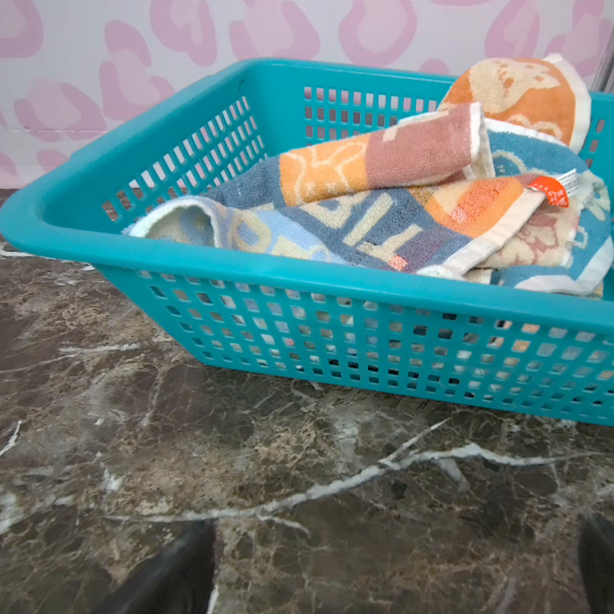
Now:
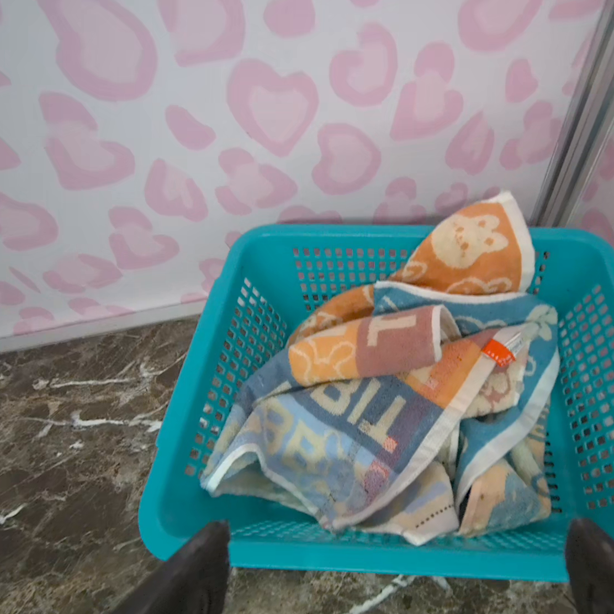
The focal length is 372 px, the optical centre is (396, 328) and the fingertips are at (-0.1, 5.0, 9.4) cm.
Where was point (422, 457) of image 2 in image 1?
[442, 272]
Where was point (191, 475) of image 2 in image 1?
[111, 215]
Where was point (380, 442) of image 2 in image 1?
[385, 259]
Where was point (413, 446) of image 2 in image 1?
[430, 265]
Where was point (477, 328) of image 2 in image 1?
[517, 172]
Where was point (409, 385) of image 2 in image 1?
[429, 213]
